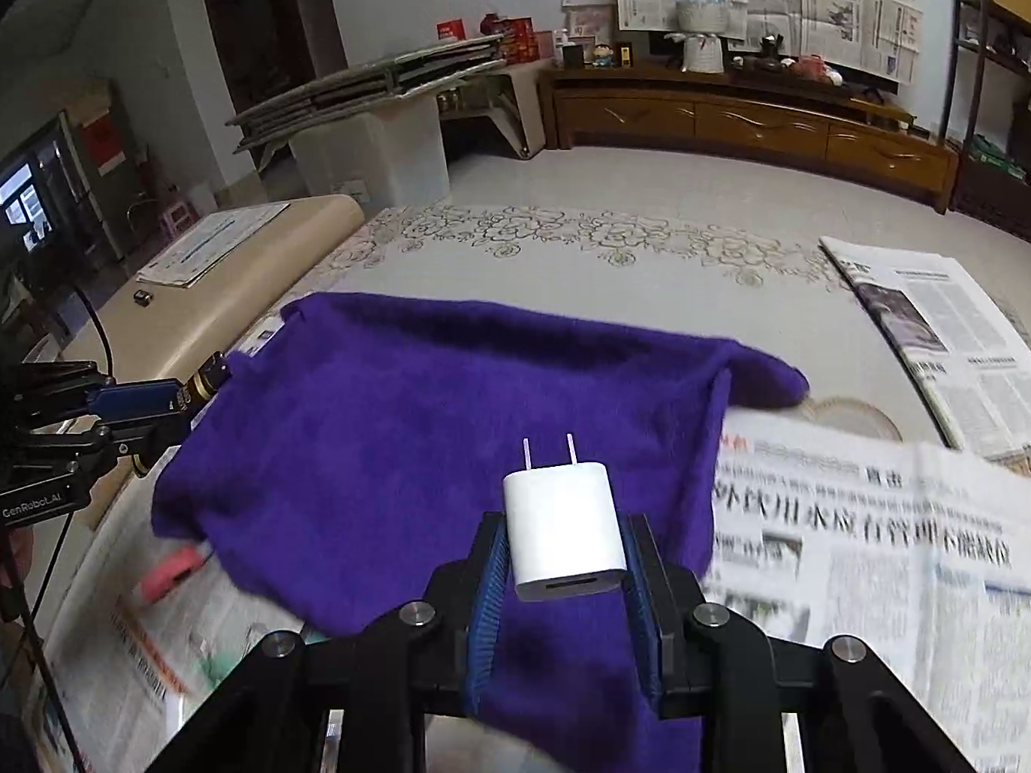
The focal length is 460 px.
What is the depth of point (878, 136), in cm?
127.9
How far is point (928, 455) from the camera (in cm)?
21.8
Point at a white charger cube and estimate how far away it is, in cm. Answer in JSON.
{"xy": [564, 533], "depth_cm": 10.2}
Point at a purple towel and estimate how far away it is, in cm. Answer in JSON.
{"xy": [351, 455], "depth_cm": 26.7}
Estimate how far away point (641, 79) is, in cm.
156.0
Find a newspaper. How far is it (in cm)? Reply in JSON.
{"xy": [931, 323], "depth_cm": 29.9}
